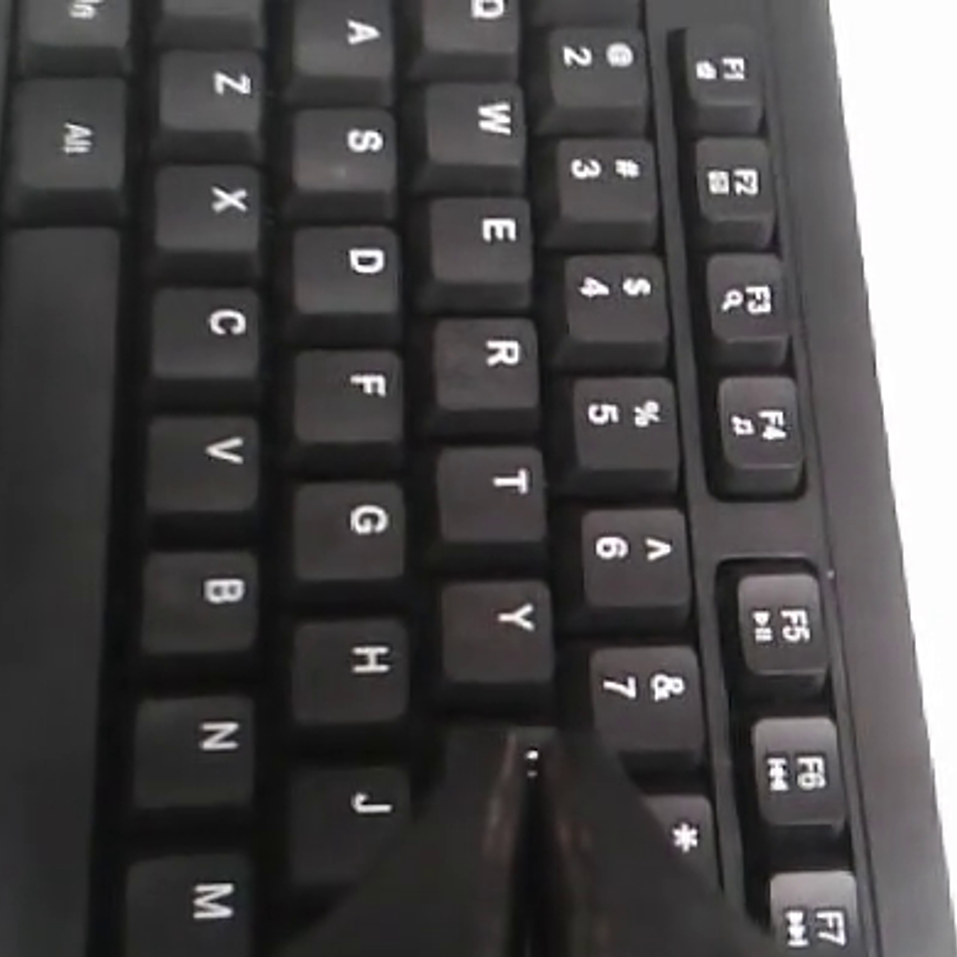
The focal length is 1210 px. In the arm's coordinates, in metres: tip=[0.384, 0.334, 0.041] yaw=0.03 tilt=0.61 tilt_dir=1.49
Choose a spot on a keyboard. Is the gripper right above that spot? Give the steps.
Keyboard: at (361, 379)
Spot straight below the gripper: (504, 871)
Offset right in the picture ≈ -0.021 m
Offset up in the picture ≈ 0.064 m
Picture right, in the arm's axes = (cos(yaw), sin(yaw)) = (cos(0.03), sin(0.03)) = (1.000, 0.030)
Picture up, in the arm's axes = (-sin(yaw), cos(yaw)) = (-0.030, 1.000)
Move = offset right × picture right + offset up × picture up = -0.021 × (1.000, 0.030) + 0.064 × (-0.030, 1.000) = (-0.023, 0.063) m
Goal = tip + move = (0.384, 0.334) + (-0.023, 0.063) = (0.361, 0.397) m
Length of the move = √((-0.023)² + 0.063²) = 0.067 m
Lined up (within 0.02 m)? 0.067 ≥ 0.02, so no
